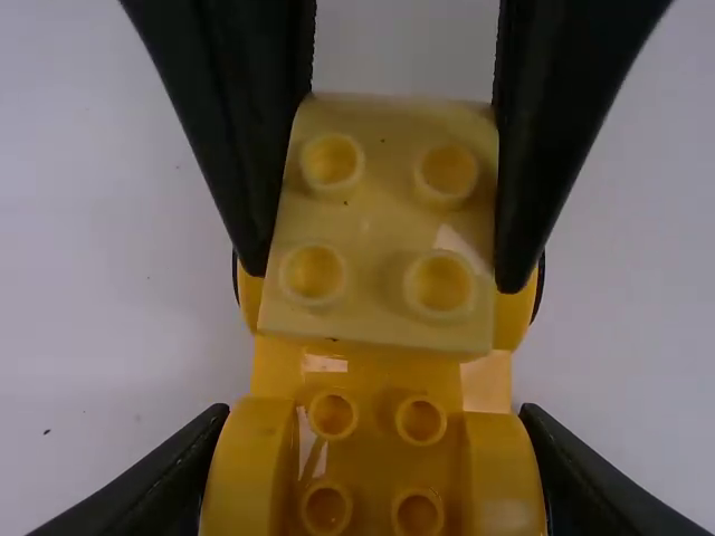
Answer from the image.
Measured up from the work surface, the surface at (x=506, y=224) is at 0.051 metres.
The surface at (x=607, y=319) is 0.000 metres above the work surface.
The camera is 0.107 metres above the work surface.
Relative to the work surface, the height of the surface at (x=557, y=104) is 0.066 metres.
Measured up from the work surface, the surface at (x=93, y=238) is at 0.000 metres.
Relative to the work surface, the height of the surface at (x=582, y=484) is 0.039 metres.
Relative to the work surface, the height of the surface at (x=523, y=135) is 0.062 metres.
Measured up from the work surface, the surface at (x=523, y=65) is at 0.067 metres.
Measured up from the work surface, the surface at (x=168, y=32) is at 0.072 metres.
